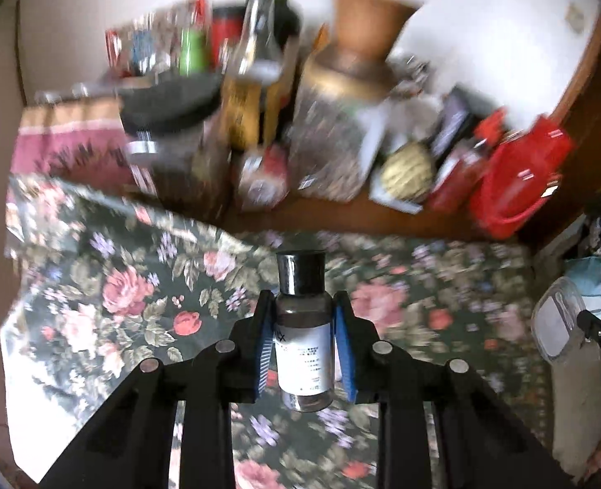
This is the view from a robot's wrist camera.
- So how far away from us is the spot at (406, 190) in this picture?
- 11.2 inches
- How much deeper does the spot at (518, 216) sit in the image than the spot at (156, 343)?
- 1.6 inches
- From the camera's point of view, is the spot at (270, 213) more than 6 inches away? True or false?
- true
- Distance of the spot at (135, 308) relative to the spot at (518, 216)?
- 17.9 inches
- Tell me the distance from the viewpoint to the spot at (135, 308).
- 8.3 inches
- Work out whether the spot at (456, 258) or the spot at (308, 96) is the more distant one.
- the spot at (456, 258)
